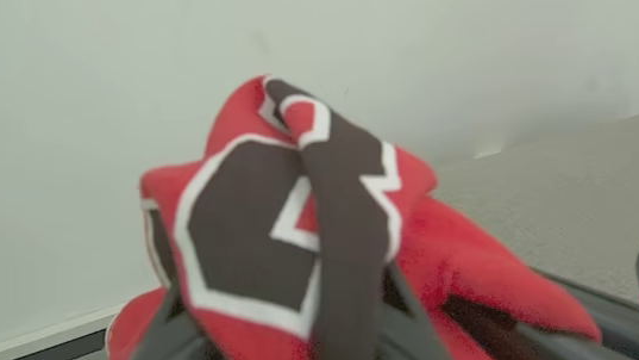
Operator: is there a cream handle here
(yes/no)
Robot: No.
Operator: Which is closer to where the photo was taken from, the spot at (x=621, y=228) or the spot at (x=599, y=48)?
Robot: The spot at (x=621, y=228).
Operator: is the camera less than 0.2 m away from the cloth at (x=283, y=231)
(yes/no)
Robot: Yes.
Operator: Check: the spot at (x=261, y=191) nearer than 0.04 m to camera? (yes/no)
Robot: No.
